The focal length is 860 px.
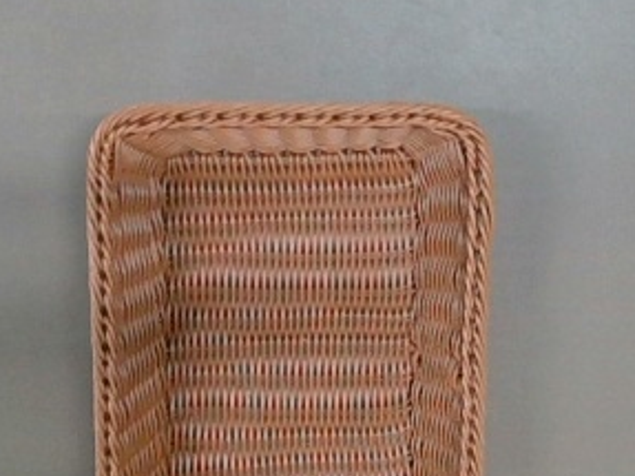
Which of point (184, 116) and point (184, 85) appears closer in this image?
point (184, 116)

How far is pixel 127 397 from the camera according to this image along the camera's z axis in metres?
0.55

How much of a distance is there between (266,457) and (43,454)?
0.513ft

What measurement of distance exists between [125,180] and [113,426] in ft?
0.50

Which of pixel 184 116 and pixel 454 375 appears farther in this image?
pixel 454 375

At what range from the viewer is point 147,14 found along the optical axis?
1.830ft

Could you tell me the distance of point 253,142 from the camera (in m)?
0.56

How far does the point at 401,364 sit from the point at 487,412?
72mm

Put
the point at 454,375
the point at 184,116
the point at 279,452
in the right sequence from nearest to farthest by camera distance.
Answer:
the point at 184,116, the point at 454,375, the point at 279,452

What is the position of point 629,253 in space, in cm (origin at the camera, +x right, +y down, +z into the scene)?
(21.6, 1.0, 58.7)

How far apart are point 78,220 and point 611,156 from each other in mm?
364

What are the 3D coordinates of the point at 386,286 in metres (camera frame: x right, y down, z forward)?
(0.047, 0.033, 0.585)

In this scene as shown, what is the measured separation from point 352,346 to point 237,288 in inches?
3.46

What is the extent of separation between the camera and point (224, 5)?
557 millimetres

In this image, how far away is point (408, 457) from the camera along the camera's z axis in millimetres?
608

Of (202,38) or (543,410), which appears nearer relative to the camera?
(202,38)

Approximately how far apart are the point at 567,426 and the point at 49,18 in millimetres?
451

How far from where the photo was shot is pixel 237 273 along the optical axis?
58.1cm

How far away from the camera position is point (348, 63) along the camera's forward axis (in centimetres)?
56.4

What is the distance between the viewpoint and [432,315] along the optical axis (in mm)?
572

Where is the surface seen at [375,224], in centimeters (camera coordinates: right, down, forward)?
(3.9, -0.9, 57.9)

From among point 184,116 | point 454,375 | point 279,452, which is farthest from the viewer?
point 279,452

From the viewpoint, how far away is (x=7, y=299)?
23.27 inches
